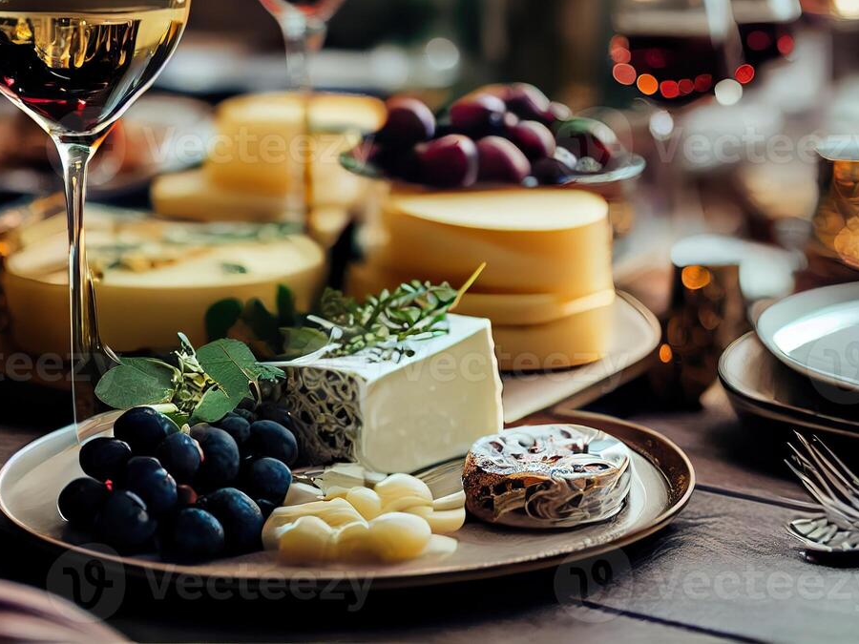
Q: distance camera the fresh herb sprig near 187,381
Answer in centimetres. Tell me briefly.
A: Looking through the camera, the fresh herb sprig near 187,381 is about 75.6 cm away.
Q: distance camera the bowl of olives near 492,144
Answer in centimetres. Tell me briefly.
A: Looking through the camera, the bowl of olives near 492,144 is about 92.4 cm away.
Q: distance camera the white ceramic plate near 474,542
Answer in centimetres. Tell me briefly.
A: Looking through the camera, the white ceramic plate near 474,542 is about 70.3 cm away.
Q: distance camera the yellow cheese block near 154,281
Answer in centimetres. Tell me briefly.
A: Looking through the camera, the yellow cheese block near 154,281 is about 85.5 cm away.
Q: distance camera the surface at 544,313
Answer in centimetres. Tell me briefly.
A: Looking through the camera, the surface at 544,313 is about 87.9 cm away.
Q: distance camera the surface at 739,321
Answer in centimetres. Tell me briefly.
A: Looking through the camera, the surface at 739,321 is about 89.9 cm away.
